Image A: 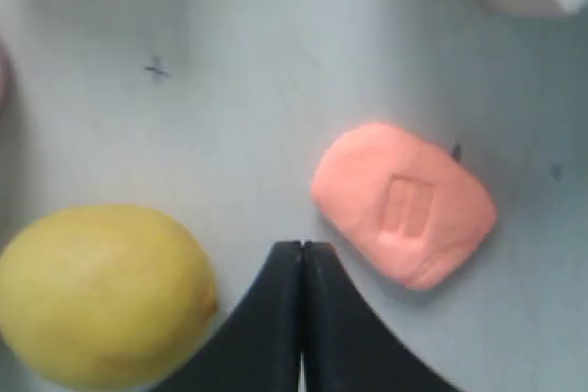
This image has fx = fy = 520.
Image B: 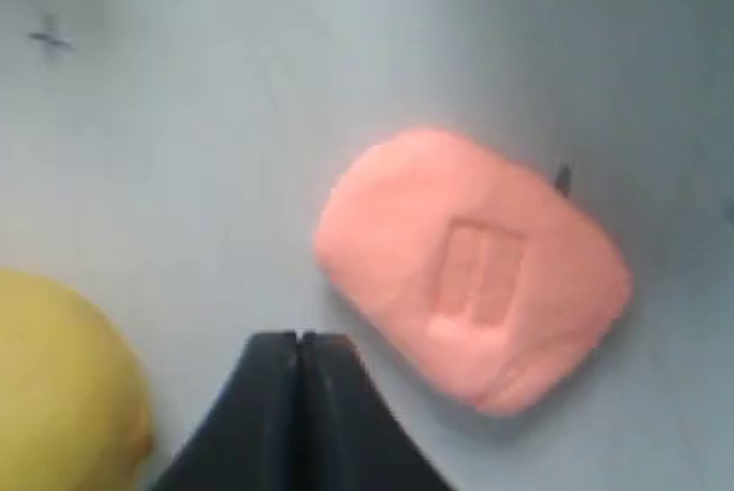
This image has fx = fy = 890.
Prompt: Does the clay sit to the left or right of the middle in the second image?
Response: right

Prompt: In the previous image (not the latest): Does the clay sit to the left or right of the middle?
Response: right

